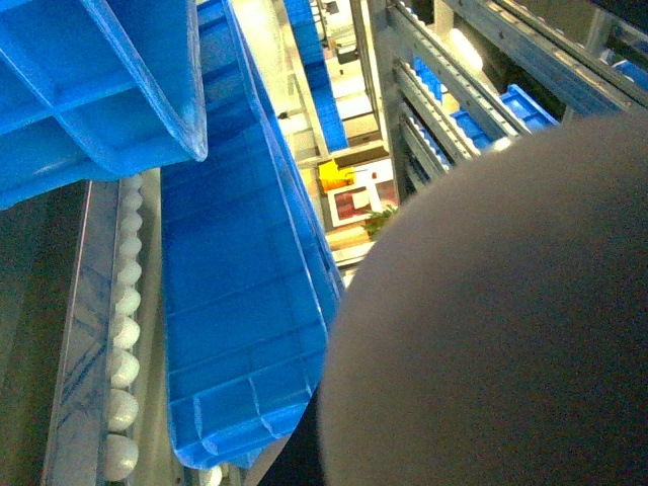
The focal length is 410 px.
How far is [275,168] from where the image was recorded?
45.7 cm

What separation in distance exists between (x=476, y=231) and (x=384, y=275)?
16 millimetres

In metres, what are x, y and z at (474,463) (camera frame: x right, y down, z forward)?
(0.017, 0.026, 0.049)

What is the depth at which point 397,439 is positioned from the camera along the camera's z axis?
2.19 inches

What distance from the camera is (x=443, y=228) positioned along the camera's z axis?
64 mm

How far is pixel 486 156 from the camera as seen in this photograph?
0.222ft

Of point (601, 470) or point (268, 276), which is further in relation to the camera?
point (268, 276)

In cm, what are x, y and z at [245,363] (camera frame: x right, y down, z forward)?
(-7.4, 9.4, 33.7)

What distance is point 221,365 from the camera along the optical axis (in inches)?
13.45

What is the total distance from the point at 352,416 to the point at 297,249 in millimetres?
334

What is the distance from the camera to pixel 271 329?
1.151ft

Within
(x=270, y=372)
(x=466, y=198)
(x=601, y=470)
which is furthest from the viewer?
(x=270, y=372)

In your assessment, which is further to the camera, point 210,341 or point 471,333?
point 210,341

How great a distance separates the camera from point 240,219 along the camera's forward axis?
1.415 feet

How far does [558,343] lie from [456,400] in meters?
0.014

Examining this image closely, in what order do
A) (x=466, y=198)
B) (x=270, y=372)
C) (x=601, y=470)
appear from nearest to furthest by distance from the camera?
(x=601, y=470), (x=466, y=198), (x=270, y=372)

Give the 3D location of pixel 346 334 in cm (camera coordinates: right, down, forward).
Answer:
(0.2, 1.4, 6.7)

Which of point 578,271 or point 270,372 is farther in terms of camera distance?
point 270,372

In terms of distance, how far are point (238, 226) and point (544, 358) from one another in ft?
1.312

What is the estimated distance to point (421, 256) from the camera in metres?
0.064

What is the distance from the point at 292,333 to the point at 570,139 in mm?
306

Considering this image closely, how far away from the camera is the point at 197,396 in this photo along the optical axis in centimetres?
33.3
